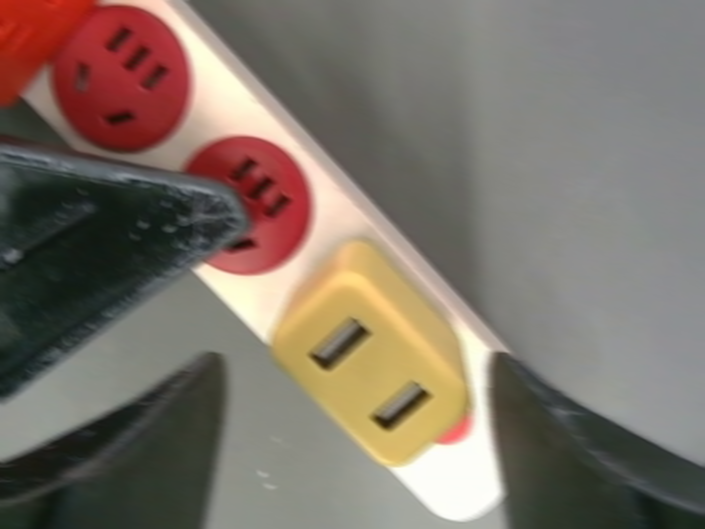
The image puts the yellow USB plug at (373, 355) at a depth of 0.145 metres.
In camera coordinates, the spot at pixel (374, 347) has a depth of 0.144 metres.
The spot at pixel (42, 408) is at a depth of 0.227 metres.
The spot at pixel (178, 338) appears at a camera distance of 0.215 metres.
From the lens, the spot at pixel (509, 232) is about 0.195 metres away.
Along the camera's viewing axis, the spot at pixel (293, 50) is 0.190 metres out.
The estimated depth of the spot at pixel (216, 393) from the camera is 0.139 metres.
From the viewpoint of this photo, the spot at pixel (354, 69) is 0.189 metres away.
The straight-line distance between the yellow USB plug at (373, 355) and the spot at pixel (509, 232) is 0.074 metres.
